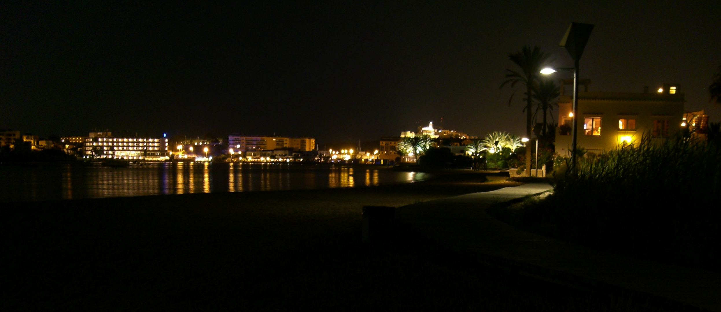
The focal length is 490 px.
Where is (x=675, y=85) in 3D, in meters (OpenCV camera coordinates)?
(21.49, -4.79, 33.25)

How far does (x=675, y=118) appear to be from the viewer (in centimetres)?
3228

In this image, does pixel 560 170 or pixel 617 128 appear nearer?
pixel 560 170

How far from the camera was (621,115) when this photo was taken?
3231cm

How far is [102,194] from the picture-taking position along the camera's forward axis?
81.0 feet

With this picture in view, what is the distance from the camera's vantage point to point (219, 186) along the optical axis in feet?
102

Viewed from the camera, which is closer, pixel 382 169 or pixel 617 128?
pixel 617 128

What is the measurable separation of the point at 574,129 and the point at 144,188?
25155 millimetres

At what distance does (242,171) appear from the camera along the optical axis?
2574 inches

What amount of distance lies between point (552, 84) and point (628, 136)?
772 inches

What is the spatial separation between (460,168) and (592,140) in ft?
109

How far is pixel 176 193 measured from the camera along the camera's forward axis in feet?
79.5

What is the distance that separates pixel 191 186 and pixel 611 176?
2742cm

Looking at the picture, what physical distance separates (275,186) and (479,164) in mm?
37366

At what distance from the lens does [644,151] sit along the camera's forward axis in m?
8.52

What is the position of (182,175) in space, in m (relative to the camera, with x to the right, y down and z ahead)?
(-18.37, 2.01, 50.16)

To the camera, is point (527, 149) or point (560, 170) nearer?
point (560, 170)

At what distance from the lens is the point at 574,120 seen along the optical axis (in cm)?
1171

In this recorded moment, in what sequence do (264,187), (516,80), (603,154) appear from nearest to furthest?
(603,154), (264,187), (516,80)

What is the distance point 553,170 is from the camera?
506 inches

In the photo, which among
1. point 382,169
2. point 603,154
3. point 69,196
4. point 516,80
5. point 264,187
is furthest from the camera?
point 382,169

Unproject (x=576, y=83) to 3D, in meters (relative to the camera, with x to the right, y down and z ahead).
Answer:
(5.29, -1.77, 11.95)

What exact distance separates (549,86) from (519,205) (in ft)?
132
